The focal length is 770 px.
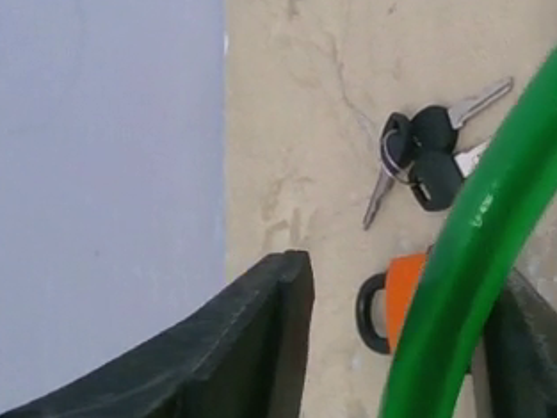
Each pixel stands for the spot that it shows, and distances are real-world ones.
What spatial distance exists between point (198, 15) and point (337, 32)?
11.7cm

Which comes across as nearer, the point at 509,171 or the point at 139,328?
the point at 509,171

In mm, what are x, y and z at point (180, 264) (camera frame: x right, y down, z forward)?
(-49, 28, 423)

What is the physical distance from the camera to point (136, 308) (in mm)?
409

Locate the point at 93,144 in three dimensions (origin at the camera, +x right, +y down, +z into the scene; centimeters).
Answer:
(-9.0, -3.3, 40.6)

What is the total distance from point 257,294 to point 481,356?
0.037 meters

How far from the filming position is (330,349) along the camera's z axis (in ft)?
1.150

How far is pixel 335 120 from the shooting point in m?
0.357

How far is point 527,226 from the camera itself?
10.4cm

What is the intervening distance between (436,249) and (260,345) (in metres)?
0.028

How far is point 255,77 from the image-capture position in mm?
418

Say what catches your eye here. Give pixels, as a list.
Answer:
- green cable [500,203]

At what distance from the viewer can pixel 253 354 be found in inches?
4.01

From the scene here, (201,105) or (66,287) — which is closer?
(66,287)

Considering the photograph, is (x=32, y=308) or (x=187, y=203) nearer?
(x=32, y=308)

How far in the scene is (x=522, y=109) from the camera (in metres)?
0.101

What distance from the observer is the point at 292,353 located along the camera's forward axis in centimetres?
13.0

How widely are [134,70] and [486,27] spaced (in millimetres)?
209
